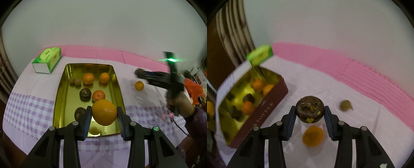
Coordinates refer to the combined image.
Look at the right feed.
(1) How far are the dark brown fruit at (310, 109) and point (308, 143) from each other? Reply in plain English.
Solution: The straight-line distance between the dark brown fruit at (310, 109) and point (308, 143) is 6.7 centimetres.
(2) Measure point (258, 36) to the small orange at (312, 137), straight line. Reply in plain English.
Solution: The actual distance between point (258, 36) and the small orange at (312, 137) is close to 95.0 centimetres.
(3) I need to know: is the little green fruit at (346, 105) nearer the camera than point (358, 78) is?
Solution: Yep
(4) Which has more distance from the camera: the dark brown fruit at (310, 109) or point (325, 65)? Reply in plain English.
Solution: Of point (325, 65) and the dark brown fruit at (310, 109), the one farther from the camera is point (325, 65).
